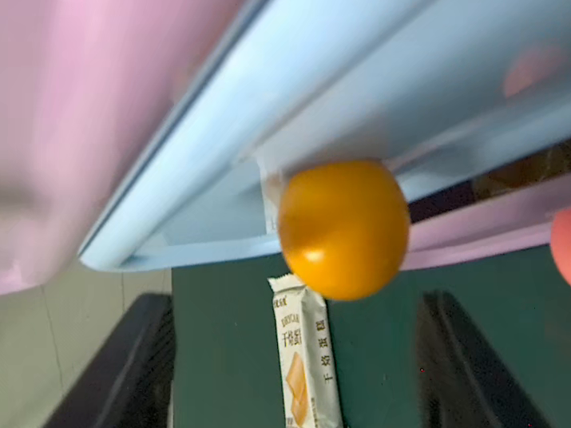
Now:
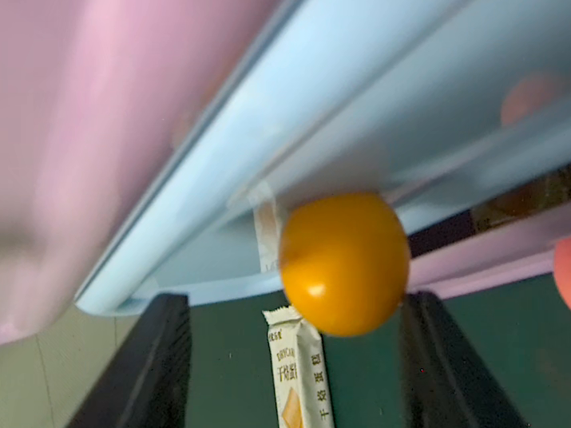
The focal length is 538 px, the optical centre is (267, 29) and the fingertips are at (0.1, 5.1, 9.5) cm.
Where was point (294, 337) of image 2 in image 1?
[298, 303]
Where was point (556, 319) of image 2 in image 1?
[554, 285]
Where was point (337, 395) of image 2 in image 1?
[340, 359]
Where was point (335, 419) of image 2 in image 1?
[338, 383]
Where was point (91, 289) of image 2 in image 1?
[94, 245]
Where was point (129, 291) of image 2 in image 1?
[133, 249]
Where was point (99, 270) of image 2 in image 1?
[101, 227]
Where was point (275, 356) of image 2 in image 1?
[279, 322]
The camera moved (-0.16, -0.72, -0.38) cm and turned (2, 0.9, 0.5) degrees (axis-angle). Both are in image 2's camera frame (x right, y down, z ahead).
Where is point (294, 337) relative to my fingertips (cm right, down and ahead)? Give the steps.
Match in image 1: (298, 303)
Lens distortion: small, but non-square pixels can throw off triangulation
Depth ≈ 30.3 cm
Right of the camera ≈ 1.5 cm
Down from the camera ≈ 16.2 cm
From the fingertips = (right, down, depth) − fingertips = (1.5, 16.2, 30.3) − (0.1, 5.1, 9.5) = (1.4, 11.1, 20.8) cm
Would closing now pinch that exact spot? no
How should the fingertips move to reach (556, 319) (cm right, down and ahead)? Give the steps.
Match in image 1: (554, 285)
Lens distortion: small, but non-square pixels can throw off triangulation
Depth ≈ 18.1 cm
Right of the camera ≈ 9.7 cm
Down from the camera ≈ 9.1 cm
From the fingertips = (right, down, depth) − fingertips = (9.7, 9.1, 18.1) − (0.1, 5.1, 9.5) = (9.6, 4.0, 8.6) cm
Would closing now pinch that exact spot? no
